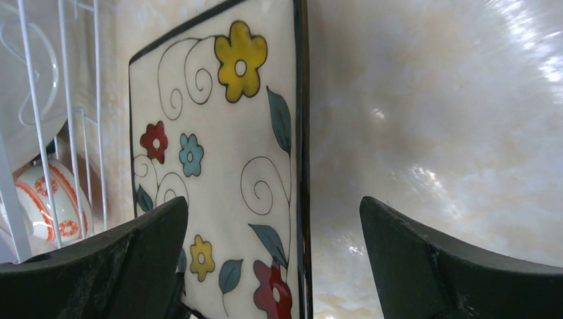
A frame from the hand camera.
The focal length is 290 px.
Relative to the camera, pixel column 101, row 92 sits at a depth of 12 in.
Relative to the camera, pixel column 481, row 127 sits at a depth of 6 in.
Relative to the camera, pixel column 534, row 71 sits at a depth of 6 in.
